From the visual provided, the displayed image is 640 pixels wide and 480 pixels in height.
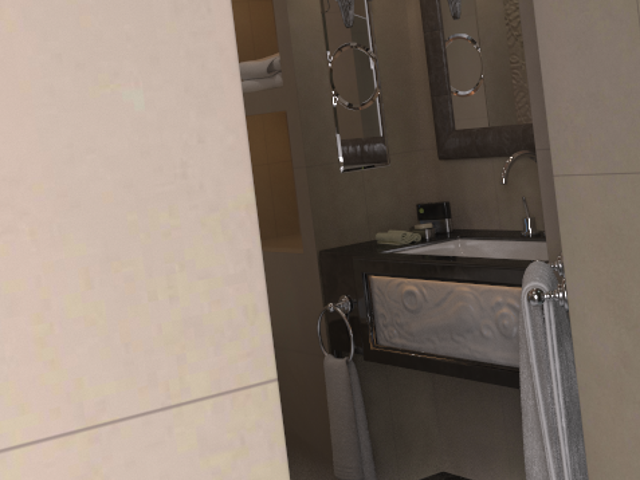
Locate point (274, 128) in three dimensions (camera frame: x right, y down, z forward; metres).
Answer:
(-0.18, -0.44, 4.66)

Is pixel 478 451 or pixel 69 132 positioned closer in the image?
pixel 69 132

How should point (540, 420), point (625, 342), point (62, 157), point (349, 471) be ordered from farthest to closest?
point (349, 471) → point (540, 420) → point (625, 342) → point (62, 157)

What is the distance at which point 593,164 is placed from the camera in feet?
5.85

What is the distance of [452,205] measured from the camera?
4.12m

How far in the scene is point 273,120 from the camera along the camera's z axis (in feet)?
15.3

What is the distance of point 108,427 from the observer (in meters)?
0.59

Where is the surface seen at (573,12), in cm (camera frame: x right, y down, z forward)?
(38, -34, 177)

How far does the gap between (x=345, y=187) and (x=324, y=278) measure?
32 cm

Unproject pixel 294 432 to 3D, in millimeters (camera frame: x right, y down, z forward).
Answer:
(-92, 678, 4270)

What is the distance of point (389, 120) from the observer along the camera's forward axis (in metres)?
4.12

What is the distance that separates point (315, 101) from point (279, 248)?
1.99 ft

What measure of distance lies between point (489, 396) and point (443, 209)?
0.63 m

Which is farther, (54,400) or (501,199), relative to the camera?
(501,199)

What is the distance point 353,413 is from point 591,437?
1958 mm

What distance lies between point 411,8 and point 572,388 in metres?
2.11

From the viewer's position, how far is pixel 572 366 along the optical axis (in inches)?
92.8

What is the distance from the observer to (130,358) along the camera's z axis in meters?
0.60

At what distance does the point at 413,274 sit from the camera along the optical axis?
3.47 meters

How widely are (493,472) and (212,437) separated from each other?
3.55 m

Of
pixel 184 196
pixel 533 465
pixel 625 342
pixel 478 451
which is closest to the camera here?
pixel 184 196

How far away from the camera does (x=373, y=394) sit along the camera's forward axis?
4.11 meters

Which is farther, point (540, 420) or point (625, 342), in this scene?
point (540, 420)
